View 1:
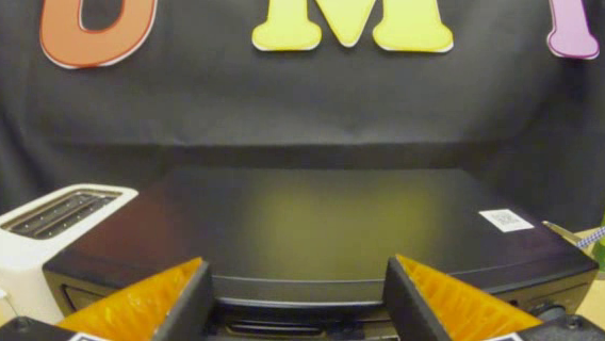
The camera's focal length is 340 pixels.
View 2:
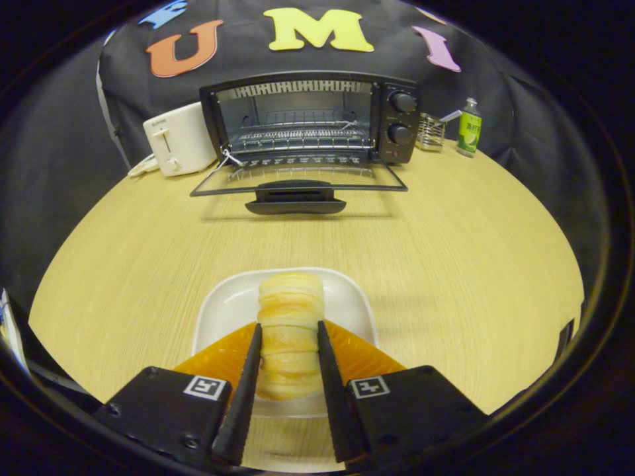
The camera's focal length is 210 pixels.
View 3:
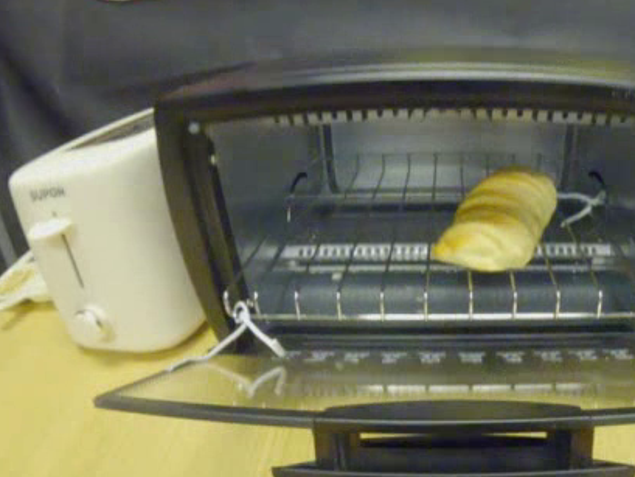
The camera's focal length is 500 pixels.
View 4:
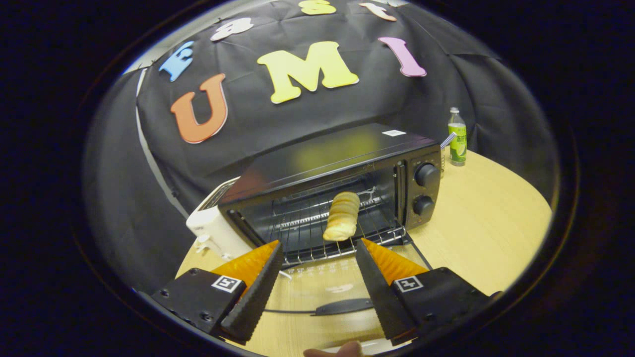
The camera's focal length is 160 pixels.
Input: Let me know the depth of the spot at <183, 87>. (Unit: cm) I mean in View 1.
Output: About 52.6 cm
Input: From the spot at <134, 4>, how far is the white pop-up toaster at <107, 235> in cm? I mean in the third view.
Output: About 52.2 cm
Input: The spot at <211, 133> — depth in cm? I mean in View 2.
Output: About 27.2 cm
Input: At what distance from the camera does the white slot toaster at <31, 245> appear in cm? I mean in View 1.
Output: About 19.7 cm
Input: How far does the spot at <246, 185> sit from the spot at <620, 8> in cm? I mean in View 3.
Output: About 55.8 cm
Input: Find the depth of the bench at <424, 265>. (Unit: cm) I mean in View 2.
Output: About 19.7 cm
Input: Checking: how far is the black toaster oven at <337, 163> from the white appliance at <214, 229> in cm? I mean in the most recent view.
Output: About 25.5 cm
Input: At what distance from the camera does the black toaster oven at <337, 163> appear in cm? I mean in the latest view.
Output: About 20.0 cm
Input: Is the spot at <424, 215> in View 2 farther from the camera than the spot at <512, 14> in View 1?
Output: No
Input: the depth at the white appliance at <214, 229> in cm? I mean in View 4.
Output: About 22.9 cm
